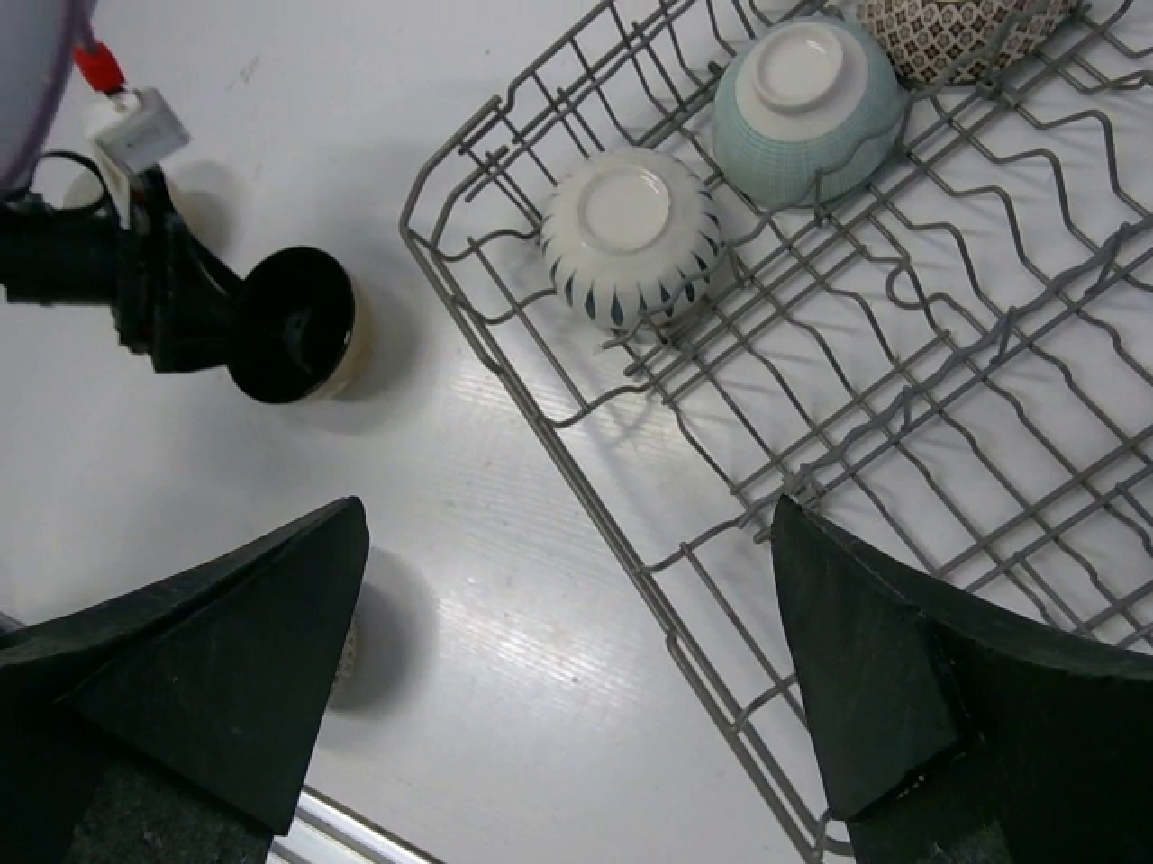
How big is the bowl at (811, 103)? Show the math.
Real size ≈ 9.8 cm
Edge pixels: (764, 38), (845, 193)
Size in pixels = √((845 − 764)² + (193 − 38)²) = 175 px
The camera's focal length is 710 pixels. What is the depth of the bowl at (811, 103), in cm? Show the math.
Distance = focal length × real size / size in pixels = 710 × 9.8 / 175 = 39.8 cm
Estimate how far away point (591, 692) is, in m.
0.430
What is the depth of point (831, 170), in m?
0.399
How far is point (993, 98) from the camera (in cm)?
40.3
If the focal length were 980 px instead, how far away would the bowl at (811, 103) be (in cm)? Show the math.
Distance = focal length × real size / size in pixels = 980 × 9.8 / 175 = 54.9 cm
